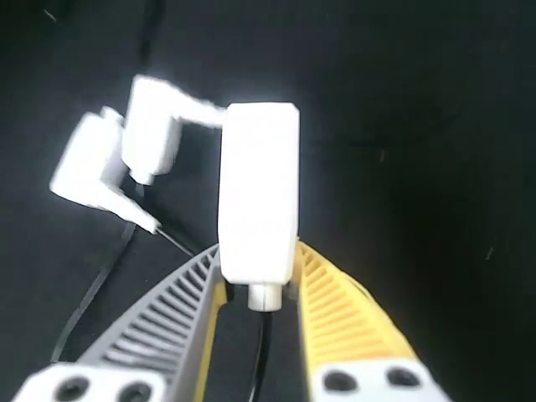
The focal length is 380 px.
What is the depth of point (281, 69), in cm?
22.8
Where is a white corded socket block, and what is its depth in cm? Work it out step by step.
Pixel: (257, 213)
Edges: (256, 310), (259, 103)
Size in the image = sqrt((259 - 256)**2 + (310 - 103)**2) = 207 px
Real size ~ 6.2 cm
Depth = focal length * real size / size in the image = 380 * 6.2 / 207 = 11.4 cm
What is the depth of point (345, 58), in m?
0.223
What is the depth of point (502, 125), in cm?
20.3
